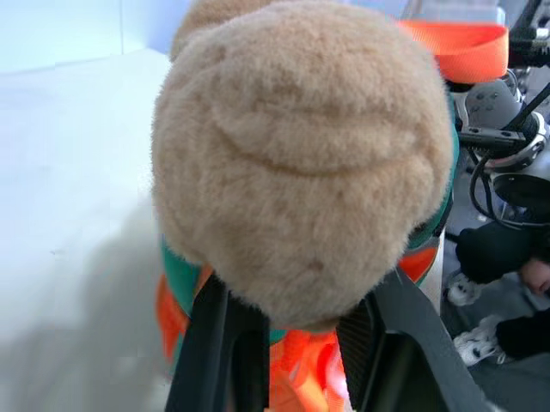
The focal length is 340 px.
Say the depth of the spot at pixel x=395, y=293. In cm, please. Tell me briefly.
The depth is 6.4 centimetres.
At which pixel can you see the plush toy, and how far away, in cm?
x=302, y=162, 5.6 centimetres
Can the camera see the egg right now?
Nope.
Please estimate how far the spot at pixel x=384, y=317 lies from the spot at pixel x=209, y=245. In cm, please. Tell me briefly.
~3.3 centimetres
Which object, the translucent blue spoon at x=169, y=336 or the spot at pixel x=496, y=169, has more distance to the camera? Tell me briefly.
No translucent blue spoon in view, so I can't say.
